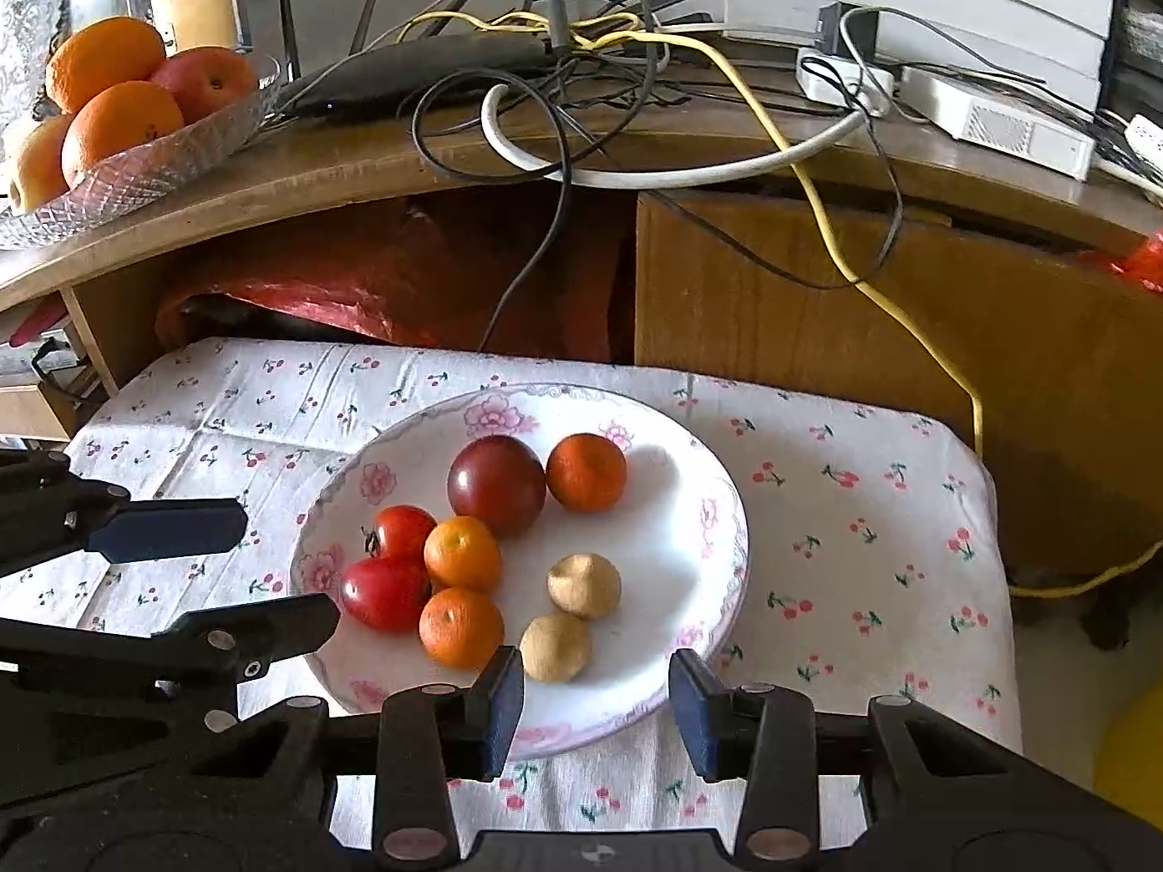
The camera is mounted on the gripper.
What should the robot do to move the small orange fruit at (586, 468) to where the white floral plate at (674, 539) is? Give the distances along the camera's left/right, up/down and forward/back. right: 36 mm; down: 29 mm; forward: 1 mm
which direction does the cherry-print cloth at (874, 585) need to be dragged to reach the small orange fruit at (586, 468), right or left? left
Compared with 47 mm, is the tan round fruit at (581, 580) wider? no
